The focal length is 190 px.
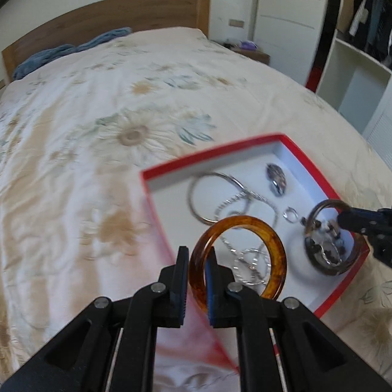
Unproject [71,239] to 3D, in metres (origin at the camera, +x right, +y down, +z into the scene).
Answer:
(-0.148, 0.050, 0.179)

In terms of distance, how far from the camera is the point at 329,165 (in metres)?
0.254

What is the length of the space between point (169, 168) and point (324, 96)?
5.344ft

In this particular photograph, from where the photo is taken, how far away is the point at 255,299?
2.68 inches

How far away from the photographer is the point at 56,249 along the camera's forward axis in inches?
6.79

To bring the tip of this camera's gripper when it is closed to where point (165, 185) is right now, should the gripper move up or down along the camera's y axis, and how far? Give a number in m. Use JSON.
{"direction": "up", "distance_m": 0.051}

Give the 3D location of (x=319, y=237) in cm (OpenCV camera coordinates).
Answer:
(15.3, 4.9, 18.8)

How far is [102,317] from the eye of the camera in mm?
55

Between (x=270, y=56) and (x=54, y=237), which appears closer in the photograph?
(x=54, y=237)

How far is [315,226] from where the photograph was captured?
0.639 ft

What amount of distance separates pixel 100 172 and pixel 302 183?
0.920 feet

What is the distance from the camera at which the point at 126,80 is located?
0.426 m

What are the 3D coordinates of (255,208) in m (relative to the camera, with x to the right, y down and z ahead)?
(0.070, 0.014, 0.209)

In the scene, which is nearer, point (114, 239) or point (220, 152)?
point (114, 239)

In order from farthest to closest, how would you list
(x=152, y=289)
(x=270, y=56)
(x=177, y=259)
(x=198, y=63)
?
(x=270, y=56) > (x=198, y=63) > (x=177, y=259) > (x=152, y=289)

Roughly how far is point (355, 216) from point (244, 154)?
158 millimetres

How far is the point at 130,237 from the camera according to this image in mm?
187

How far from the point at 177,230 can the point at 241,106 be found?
274 mm

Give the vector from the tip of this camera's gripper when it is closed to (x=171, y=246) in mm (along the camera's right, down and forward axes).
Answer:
(-25, 10, 50)

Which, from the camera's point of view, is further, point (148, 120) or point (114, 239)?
point (148, 120)

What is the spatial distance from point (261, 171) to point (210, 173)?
7.3cm

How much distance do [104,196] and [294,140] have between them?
1.015 ft

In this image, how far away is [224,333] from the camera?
0.134m

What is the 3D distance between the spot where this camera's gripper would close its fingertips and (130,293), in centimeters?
8.8

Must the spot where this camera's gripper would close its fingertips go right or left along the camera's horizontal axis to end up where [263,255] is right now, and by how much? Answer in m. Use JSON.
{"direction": "right", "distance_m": 0.070}

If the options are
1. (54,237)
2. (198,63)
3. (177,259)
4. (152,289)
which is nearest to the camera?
(152,289)

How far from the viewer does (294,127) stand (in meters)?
0.300
